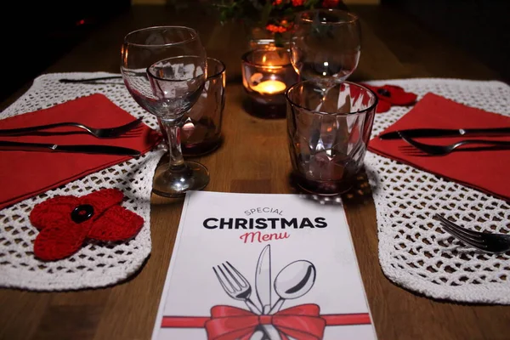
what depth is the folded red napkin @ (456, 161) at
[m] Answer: 0.550
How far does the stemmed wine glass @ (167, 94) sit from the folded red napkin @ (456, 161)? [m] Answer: 0.281
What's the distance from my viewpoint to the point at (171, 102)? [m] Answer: 0.499
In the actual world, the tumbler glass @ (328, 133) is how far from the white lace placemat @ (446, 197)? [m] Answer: 0.119
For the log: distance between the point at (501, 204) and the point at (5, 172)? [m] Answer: 0.441
